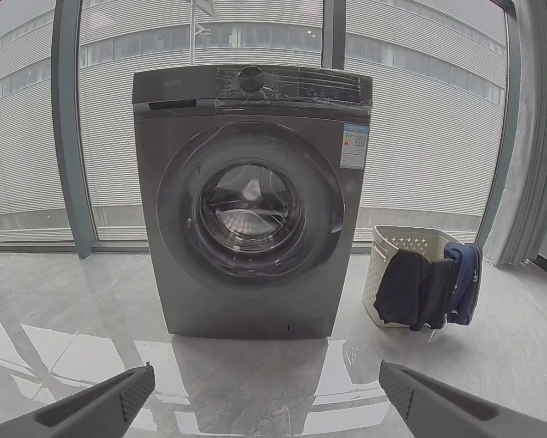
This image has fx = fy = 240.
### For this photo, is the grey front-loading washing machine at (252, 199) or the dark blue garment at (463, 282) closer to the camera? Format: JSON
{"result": "grey front-loading washing machine"}

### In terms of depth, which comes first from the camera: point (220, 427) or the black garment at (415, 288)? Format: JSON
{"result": "point (220, 427)"}

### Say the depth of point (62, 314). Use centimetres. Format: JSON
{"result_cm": 77.2}

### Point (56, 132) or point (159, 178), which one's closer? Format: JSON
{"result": "point (159, 178)"}

